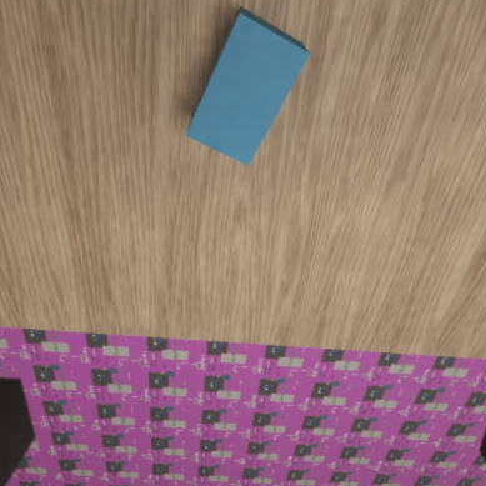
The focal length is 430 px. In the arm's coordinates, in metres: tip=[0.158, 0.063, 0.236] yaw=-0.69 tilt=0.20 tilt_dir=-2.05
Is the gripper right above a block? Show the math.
Block: at (246, 86)
Spot straight below the gripper: (247, 86)
Error right in the image ~ 0.000 m
Error up in the image ~ 0.000 m
Image right, in the arm's axes = (cos(yaw), sin(yaw)) = (cos(-0.69), sin(-0.69)) = (0.771, -0.637)
Image up, in the arm's axes = (-sin(yaw), cos(yaw)) = (0.637, 0.771)
Move = error right * image right + error up * image up = 0.000 * (0.771, -0.637) + 0.000 * (0.637, 0.771) = (0.000, 0.000) m
New position = tip + move = (0.158, 0.063) + (0.000, 0.000) = (0.158, 0.063) m
Length of the move = sqrt(0.000**2 + 0.000**2) = 0.000 m
Lined up (within 0.02 m)? 0.000 < 0.02, so yes
